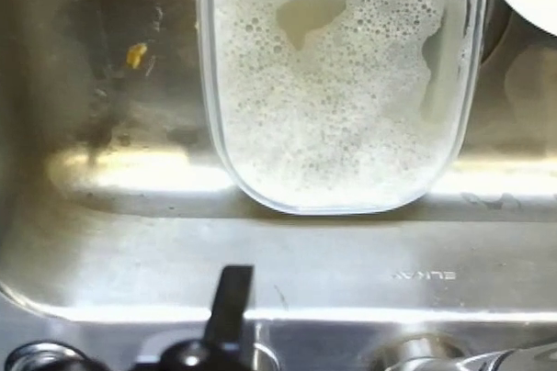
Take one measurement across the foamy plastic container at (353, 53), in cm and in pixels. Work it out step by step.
Real size ~ 15.4 cm
Edge pixels: (201, 53), (480, 53)
Apparent size = 480 - 201 = 279 px
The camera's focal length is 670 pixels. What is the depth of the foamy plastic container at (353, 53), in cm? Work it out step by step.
Distance from the camera = focal length * real size / apparent size = 670 * 15.4 / 279 = 37.0 cm
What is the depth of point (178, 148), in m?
0.440
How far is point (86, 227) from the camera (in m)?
0.416
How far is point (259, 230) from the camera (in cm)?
42.8
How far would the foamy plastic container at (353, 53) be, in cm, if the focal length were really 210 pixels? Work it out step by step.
Distance from the camera = focal length * real size / apparent size = 210 * 15.4 / 279 = 11.6 cm
